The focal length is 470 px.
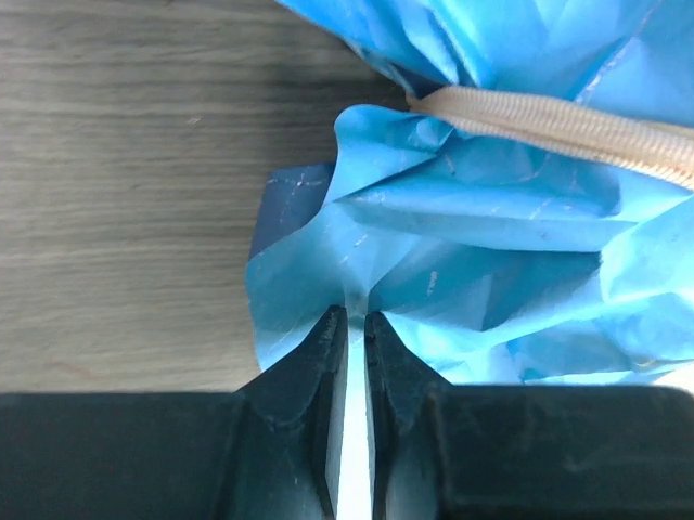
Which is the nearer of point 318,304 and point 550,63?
point 550,63

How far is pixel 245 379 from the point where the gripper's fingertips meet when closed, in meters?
0.04

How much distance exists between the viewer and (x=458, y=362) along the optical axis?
14.6 centimetres

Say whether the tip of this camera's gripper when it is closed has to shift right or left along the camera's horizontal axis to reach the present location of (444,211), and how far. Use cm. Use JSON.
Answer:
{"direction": "right", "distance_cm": 2.2}

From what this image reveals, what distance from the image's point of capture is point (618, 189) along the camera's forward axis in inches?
3.66

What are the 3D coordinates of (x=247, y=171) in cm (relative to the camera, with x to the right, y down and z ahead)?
(-2.5, -2.3, 12.2)

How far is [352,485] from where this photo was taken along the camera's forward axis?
0.612 feet

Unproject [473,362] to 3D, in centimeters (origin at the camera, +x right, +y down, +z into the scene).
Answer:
(4.0, 3.3, 14.8)

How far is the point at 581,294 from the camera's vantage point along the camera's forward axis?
11.1 centimetres

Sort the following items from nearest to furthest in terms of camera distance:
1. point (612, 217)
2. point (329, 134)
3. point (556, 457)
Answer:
point (556, 457), point (612, 217), point (329, 134)

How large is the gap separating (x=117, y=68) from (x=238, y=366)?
3.54 inches

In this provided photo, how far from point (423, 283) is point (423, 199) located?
28 millimetres

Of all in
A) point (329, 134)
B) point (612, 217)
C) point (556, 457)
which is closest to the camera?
point (556, 457)

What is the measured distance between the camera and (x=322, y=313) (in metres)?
0.14

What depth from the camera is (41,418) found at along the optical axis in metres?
0.03

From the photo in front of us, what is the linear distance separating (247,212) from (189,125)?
2.6 cm

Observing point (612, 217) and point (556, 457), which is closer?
point (556, 457)

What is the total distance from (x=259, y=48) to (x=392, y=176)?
0.142 ft

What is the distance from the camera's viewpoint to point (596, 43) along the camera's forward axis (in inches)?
4.12

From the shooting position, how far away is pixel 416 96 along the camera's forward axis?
116 mm

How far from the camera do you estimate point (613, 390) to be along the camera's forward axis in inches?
1.32

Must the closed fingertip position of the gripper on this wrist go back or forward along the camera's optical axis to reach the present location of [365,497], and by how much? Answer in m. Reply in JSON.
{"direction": "forward", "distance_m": 0.044}

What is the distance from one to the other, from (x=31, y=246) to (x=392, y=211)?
0.09 meters

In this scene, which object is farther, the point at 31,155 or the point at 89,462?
the point at 31,155

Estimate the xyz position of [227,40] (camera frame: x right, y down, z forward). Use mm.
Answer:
(-27, -50, 107)

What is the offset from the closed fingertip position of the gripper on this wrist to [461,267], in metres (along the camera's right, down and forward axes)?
(0.029, -0.017, -0.021)

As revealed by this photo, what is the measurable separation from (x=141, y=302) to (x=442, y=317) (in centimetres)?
8.5
